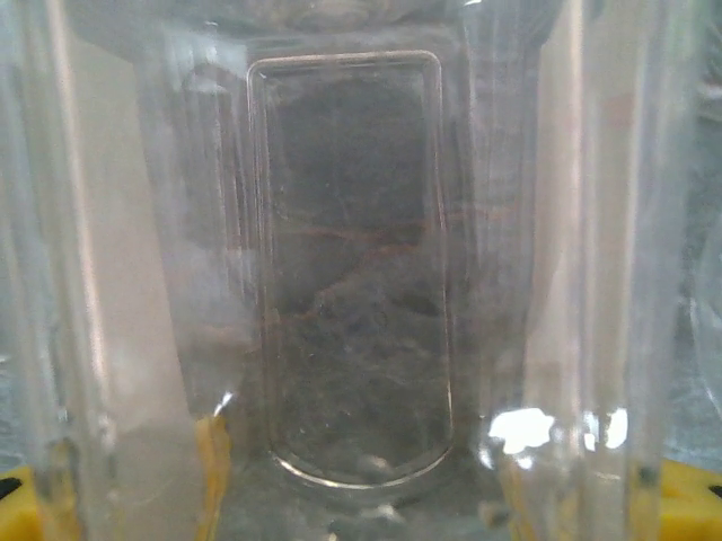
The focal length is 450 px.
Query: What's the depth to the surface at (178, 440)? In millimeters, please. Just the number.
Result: 81
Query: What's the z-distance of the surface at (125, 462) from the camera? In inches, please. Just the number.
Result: 3
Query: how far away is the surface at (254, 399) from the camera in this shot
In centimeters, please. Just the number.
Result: 9
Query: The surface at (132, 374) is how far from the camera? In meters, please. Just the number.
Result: 0.09
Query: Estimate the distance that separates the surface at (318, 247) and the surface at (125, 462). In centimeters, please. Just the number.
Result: 5
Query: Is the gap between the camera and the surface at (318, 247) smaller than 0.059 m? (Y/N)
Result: N.
